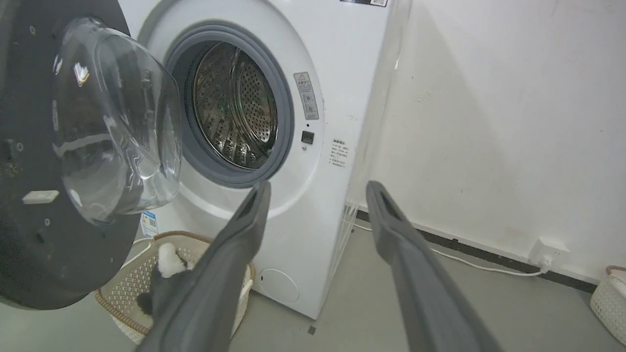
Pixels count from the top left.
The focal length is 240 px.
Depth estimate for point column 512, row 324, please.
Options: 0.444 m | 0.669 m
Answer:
0.669 m
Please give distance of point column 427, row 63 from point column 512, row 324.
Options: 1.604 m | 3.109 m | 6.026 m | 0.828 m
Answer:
0.828 m
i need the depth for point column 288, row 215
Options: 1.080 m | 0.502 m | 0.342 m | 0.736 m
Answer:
0.502 m
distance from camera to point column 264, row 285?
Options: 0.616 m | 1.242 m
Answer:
0.616 m
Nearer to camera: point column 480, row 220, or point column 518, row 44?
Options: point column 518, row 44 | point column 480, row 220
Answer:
point column 518, row 44
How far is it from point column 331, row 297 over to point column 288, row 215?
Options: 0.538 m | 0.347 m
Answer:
0.347 m
